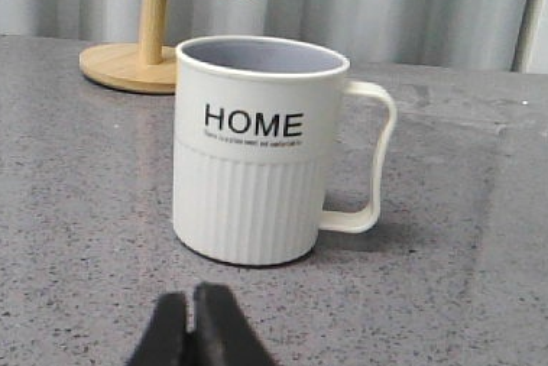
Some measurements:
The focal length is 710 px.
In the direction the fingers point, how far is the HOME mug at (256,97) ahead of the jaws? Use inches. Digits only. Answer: 7.3
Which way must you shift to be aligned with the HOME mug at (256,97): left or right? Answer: right
